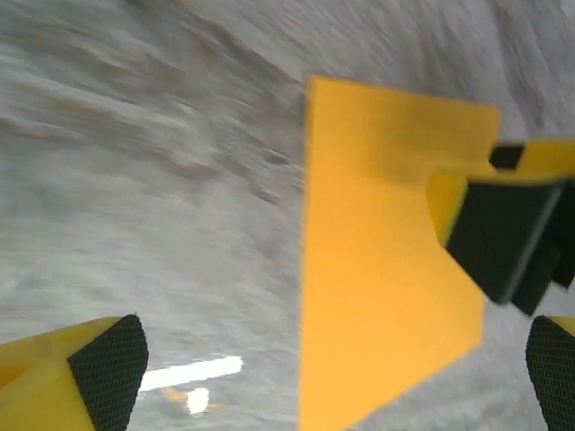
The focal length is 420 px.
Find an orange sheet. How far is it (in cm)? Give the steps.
Location: (392, 310)
Endpoints: (380, 405), (405, 92)
Size in pixels = √((405 - 380)² + (405 - 92)²) = 314 px
Physical size ≈ 18.9 cm
Distance = focal length × physical size / size in pixels = 420 × 18.9 / 314 = 25.3 cm
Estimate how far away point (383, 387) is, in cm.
25.5
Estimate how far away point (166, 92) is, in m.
0.149
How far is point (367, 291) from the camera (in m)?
0.236
